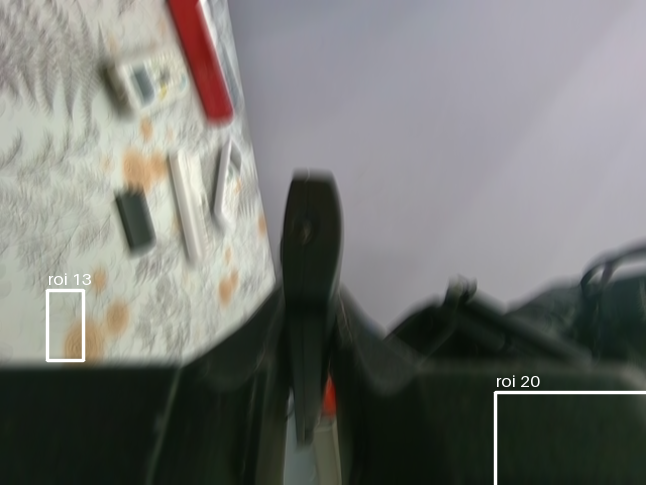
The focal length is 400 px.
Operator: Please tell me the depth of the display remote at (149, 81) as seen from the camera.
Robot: Approx. 38.6 cm.
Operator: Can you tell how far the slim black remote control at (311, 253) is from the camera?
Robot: Approx. 8.5 cm.
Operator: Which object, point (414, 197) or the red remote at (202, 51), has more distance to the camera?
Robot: Point (414, 197).
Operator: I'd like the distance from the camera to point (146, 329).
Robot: Approx. 37.6 cm.
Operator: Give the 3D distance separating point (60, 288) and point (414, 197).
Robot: Approx. 61.9 cm.
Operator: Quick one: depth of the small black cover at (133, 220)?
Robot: Approx. 36.7 cm.
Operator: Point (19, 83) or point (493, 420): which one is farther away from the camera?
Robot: Point (19, 83).
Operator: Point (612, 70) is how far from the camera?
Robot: Approx. 65.7 cm.
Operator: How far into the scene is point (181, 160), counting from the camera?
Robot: Approx. 44.5 cm.
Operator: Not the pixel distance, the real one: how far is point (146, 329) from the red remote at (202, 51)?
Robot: Approx. 35.2 cm.
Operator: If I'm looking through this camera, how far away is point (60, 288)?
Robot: Approx. 28.3 cm.
